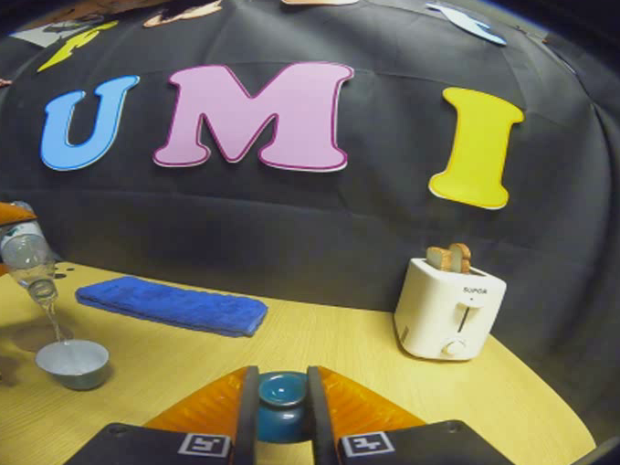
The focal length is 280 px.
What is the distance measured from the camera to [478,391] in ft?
0.820

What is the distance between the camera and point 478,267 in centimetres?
52.2

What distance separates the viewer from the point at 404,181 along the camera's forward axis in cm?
48.8

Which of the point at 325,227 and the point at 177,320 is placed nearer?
the point at 177,320

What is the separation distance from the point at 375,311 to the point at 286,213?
291mm

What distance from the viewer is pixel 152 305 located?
0.384 metres

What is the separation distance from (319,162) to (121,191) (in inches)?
16.87

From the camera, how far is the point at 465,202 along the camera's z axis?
1.617 ft

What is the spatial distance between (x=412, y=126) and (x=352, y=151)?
0.138 metres

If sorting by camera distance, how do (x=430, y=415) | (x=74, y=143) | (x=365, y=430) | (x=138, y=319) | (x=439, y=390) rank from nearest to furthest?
1. (x=365, y=430)
2. (x=430, y=415)
3. (x=439, y=390)
4. (x=138, y=319)
5. (x=74, y=143)

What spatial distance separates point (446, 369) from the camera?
31.4cm

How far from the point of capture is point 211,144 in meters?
0.477

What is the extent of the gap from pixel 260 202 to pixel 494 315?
454 mm

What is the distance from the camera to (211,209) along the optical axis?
51.2 centimetres

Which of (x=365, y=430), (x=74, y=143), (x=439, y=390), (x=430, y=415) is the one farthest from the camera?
(x=74, y=143)

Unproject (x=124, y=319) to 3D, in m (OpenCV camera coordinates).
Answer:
(-0.290, 0.143, 0.339)

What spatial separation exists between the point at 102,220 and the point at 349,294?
0.604 meters

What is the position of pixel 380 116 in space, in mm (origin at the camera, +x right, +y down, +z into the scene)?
(136, -253, 458)

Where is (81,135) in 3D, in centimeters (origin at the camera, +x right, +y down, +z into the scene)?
(-54.5, -32.4, 45.1)

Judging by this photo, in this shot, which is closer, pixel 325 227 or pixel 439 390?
pixel 439 390

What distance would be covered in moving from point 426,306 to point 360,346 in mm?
121

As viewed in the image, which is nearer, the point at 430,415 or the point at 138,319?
the point at 430,415

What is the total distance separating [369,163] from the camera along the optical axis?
1.581ft
